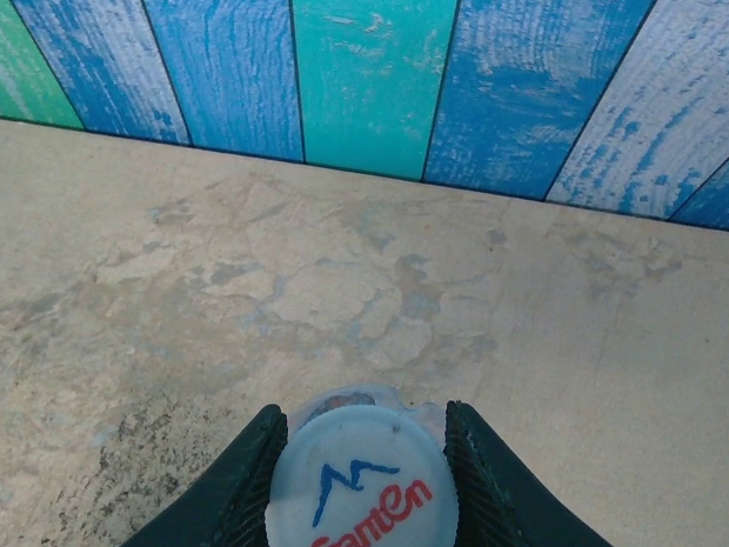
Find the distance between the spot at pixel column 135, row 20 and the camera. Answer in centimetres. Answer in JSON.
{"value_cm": 28.9}
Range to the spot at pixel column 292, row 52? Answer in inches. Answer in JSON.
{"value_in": 11.4}
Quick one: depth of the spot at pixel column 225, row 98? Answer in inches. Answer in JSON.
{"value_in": 13.0}
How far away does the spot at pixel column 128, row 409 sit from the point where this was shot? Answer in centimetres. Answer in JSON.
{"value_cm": 25.7}
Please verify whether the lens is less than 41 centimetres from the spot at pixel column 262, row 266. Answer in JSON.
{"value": true}
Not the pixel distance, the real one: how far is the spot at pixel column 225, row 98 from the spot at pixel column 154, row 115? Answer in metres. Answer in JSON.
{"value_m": 0.069}
